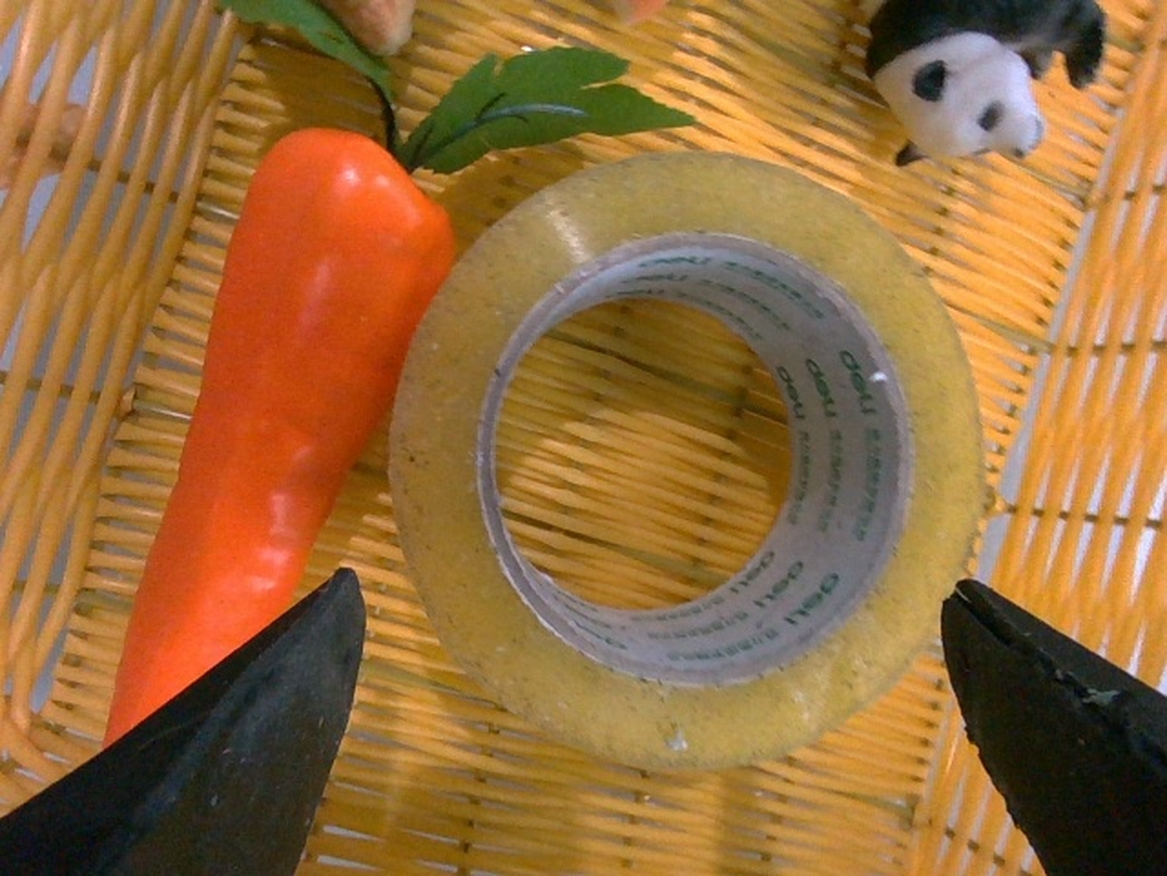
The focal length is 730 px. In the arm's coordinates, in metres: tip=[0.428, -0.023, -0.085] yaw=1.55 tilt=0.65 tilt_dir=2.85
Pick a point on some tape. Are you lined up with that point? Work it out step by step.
Tape: pixel (675, 701)
Spot straight below the gripper: (551, 567)
Offset right in the image ≈ 0.013 m
Offset up in the image ≈ -0.020 m
Image right, in the arm's axes = (cos(yaw), sin(yaw)) = (cos(1.55), sin(1.55)) = (0.021, 1.000)
Image up, in the arm's axes = (-sin(yaw), cos(yaw)) = (-1.000, 0.021)
Move = offset right × image right + offset up × image up = 0.013 × (0.021, 1.000) + (-0.020) × (-1.000, 0.021) = (0.020, 0.013) m
Target = tip + move = (0.428, -0.023) + (0.020, 0.013) = (0.448, -0.010) m
Length of the move = √(0.020² + 0.013²) = 0.024 m
Lined up (within 0.02 m)? 0.024 ≥ 0.02, so no
